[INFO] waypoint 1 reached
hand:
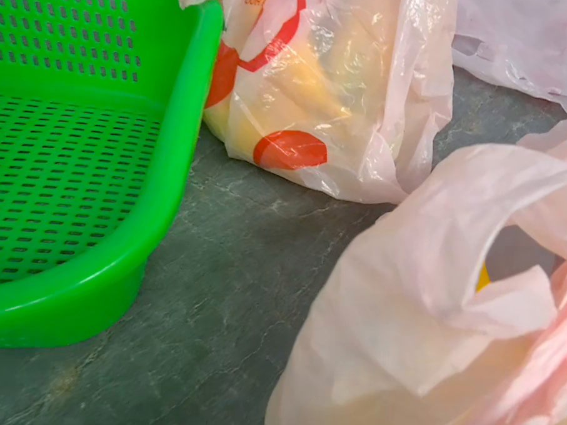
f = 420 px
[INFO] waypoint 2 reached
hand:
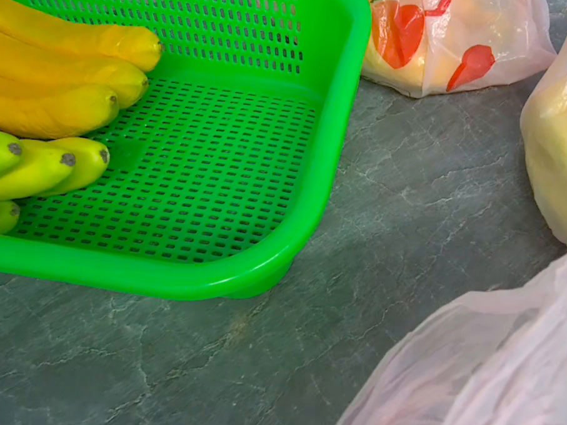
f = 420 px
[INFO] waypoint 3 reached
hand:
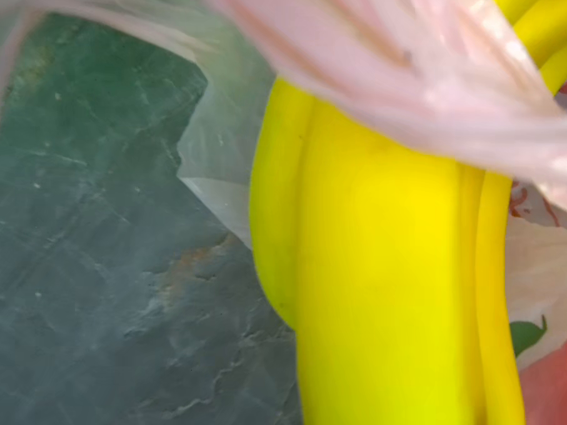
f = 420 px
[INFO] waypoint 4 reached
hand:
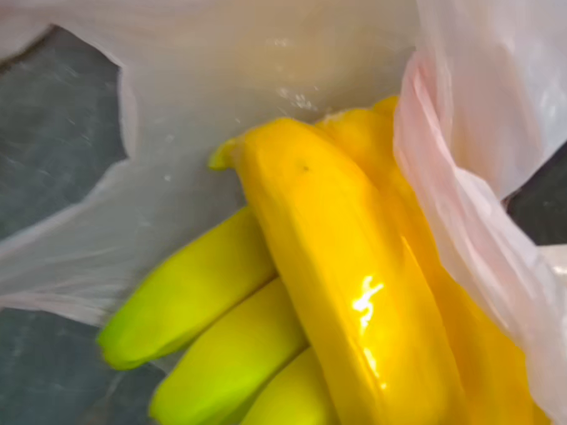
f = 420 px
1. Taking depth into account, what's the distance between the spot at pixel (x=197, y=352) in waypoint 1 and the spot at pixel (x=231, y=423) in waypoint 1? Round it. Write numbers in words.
four centimetres
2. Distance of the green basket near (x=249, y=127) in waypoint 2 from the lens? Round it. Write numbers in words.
thirty-nine centimetres
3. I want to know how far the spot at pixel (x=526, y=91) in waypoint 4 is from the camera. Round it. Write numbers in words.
eight centimetres
